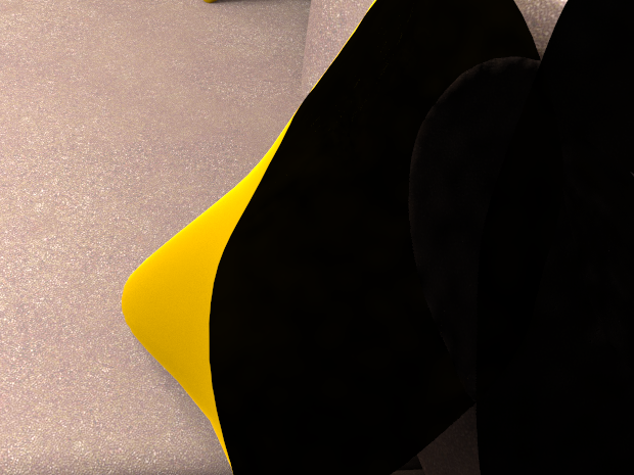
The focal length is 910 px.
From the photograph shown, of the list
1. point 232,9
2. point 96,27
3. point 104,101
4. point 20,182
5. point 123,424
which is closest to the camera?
point 123,424

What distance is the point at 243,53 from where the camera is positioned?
150cm

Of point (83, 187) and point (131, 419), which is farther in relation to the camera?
point (83, 187)

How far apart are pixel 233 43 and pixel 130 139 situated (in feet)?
1.17

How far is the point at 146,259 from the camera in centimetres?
105

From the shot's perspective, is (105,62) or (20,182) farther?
(105,62)

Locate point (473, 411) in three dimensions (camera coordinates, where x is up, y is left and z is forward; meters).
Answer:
(-0.17, -0.15, 0.88)

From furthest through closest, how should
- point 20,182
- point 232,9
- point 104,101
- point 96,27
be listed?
point 232,9 → point 96,27 → point 104,101 → point 20,182

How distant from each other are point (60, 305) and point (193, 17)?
0.71 meters

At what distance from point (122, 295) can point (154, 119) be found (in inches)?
13.3

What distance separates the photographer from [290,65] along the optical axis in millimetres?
1511

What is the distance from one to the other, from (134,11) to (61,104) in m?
0.33

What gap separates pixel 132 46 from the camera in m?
1.42

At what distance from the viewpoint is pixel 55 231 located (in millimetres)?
1079

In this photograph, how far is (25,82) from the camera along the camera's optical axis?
1.27 meters

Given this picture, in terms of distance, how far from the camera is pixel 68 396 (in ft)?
3.07

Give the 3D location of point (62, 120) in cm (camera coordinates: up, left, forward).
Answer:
(16, 35, 122)

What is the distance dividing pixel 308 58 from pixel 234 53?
12 cm

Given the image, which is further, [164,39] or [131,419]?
[164,39]

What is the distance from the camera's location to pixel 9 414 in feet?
2.96

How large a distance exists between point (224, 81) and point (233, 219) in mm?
581

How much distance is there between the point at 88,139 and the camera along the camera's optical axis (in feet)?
3.96

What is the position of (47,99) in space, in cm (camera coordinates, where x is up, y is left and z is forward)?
(19, 38, 125)
